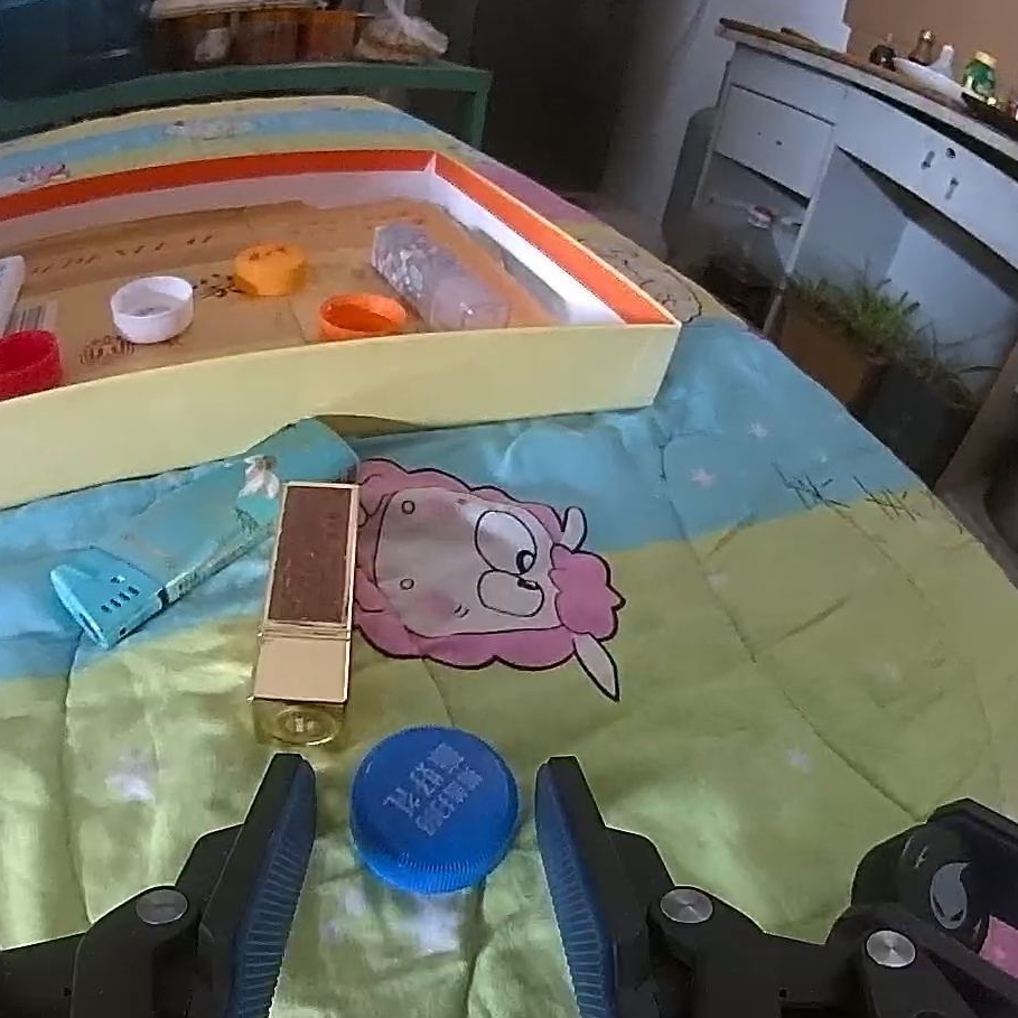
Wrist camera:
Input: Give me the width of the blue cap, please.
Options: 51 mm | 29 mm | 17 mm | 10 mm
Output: 29 mm
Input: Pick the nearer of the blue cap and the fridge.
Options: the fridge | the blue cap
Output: the blue cap
